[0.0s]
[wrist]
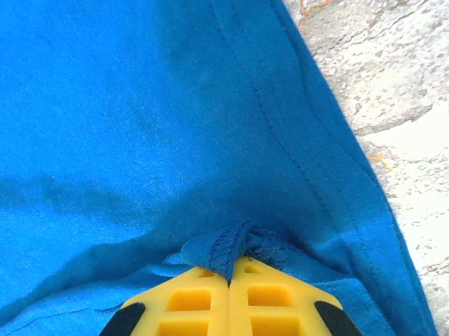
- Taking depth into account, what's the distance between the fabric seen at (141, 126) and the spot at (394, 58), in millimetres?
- 93 millimetres
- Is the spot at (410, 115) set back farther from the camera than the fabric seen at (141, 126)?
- Nope
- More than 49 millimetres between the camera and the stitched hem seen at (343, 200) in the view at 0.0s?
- Yep
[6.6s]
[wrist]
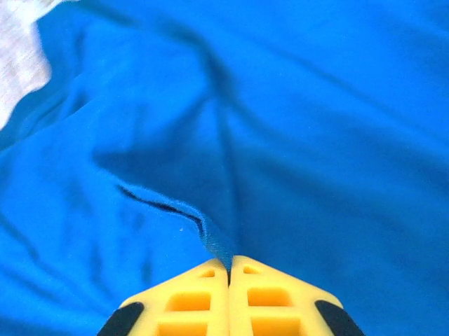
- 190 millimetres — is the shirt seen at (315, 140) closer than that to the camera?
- Yep
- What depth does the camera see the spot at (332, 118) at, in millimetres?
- 137 millimetres
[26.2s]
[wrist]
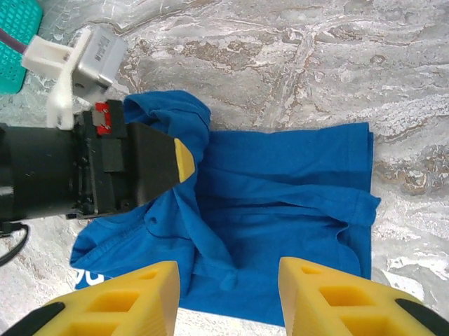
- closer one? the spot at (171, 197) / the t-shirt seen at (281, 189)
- The spot at (171, 197)
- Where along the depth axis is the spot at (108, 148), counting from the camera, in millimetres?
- 153 millimetres
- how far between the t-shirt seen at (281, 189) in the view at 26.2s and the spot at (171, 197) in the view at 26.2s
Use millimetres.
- 112 millimetres
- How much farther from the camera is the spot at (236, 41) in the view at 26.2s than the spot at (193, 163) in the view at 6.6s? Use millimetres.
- 227 millimetres
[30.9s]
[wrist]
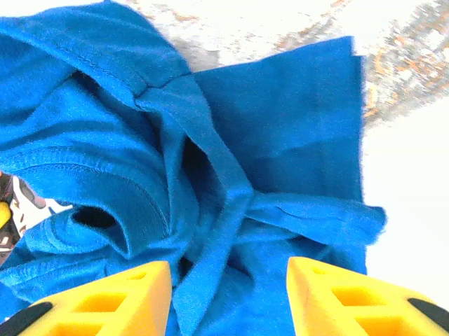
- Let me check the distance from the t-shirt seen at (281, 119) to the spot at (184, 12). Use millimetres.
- 91 millimetres
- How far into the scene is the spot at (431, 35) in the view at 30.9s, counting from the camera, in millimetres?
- 137 millimetres
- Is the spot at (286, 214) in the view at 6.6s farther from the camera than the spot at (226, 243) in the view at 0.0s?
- Yep
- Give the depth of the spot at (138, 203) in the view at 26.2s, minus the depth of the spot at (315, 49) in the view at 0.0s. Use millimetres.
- 92 millimetres
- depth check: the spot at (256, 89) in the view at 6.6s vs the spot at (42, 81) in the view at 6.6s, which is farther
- The spot at (42, 81) in the view at 6.6s
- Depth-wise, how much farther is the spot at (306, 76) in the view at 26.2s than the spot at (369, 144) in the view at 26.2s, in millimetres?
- 52 millimetres
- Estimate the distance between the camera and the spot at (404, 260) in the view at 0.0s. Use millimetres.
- 102 millimetres
